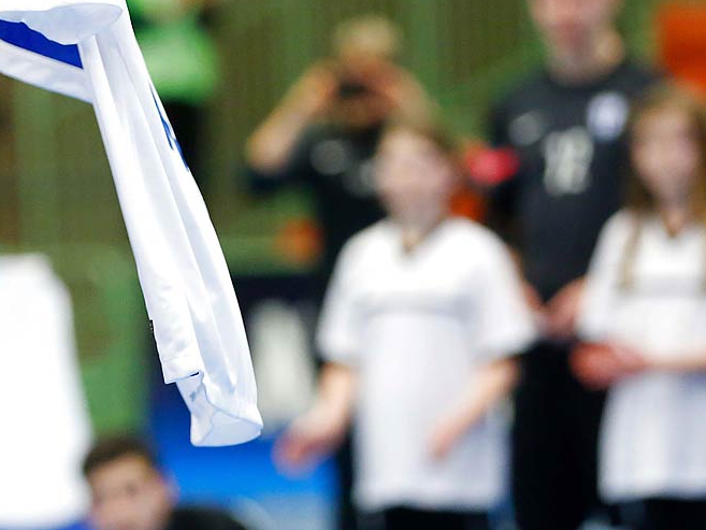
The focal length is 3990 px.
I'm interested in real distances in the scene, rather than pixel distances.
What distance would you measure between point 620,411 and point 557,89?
147cm

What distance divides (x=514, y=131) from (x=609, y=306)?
1.27m

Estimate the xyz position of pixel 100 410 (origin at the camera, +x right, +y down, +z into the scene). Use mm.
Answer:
(-1074, 617, 16940)

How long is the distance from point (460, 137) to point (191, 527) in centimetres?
1376

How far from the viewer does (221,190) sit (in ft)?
80.1

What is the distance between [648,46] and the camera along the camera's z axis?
22795mm

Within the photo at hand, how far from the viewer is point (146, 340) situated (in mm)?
21126

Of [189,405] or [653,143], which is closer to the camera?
[189,405]

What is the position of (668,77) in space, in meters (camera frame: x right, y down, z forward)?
(0.90, -0.53, 11.41)

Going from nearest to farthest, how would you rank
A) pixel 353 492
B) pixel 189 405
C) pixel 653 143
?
pixel 189 405 → pixel 653 143 → pixel 353 492

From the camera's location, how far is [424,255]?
1095cm

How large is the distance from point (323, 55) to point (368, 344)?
12.9 m

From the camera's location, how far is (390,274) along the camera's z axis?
11.0m

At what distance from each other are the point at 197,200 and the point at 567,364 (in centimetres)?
663

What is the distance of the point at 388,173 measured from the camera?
1103 centimetres

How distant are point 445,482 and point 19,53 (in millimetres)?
5729

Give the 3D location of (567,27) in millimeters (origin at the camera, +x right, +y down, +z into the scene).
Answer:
(607, -671, 11286)

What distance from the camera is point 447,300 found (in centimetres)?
1079

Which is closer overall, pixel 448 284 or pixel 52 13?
pixel 52 13

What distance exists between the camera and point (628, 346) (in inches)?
408

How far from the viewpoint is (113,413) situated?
16911 mm

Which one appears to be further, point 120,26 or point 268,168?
point 268,168

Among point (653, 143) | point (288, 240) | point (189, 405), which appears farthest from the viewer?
point (288, 240)
